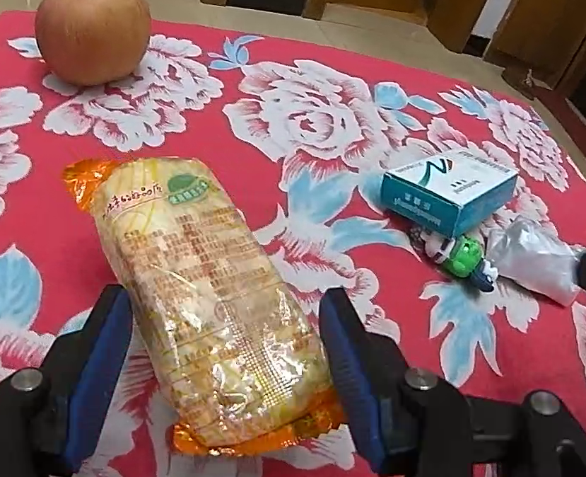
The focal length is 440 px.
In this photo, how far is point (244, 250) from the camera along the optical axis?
0.395 feet

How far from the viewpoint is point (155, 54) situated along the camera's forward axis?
27.0cm

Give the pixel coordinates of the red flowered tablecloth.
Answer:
(306, 84)

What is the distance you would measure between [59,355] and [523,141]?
41.4cm

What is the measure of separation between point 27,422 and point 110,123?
0.19 meters

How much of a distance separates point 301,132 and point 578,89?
9.964ft

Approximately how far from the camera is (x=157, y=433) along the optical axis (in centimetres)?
13.4

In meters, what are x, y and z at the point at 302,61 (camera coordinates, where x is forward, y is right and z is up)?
(0.323, 0.010, 0.138)

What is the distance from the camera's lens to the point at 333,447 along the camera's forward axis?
5.93 inches

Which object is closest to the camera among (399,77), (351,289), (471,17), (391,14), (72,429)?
(72,429)

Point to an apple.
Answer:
[93,34]

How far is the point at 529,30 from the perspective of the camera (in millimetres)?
2079

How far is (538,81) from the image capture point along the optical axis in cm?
238.2

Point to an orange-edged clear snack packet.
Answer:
(210, 295)

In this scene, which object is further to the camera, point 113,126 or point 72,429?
point 113,126

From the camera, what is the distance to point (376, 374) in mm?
84

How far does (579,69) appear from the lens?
228.5cm

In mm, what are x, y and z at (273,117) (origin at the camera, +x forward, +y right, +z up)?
(264, -11, 75)

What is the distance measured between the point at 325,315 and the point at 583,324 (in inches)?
9.02

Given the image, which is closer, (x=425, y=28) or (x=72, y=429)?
(x=72, y=429)
